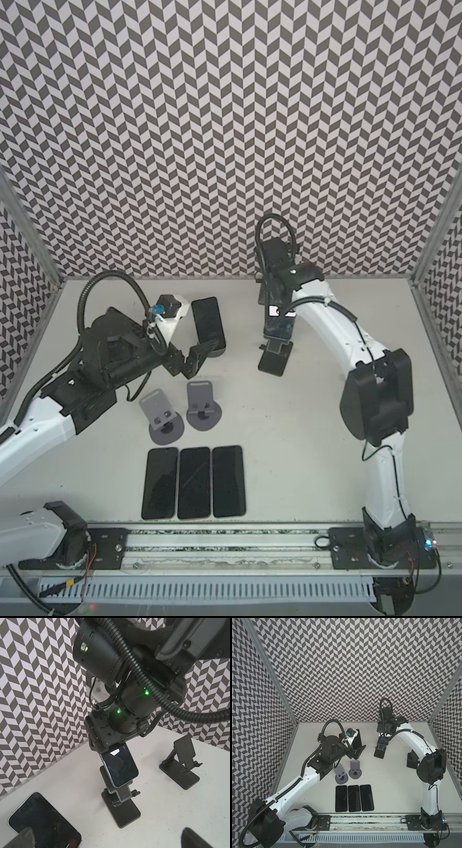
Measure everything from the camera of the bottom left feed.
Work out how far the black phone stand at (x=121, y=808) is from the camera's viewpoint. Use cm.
Estimated at 39.6 cm.
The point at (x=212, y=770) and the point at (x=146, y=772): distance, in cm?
~21.5 cm
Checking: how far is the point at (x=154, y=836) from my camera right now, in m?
It's about 0.348 m away.
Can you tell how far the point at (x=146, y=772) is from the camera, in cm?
Somewhere near 50.6 cm.
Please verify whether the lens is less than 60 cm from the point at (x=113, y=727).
yes
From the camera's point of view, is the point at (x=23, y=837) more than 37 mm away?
yes
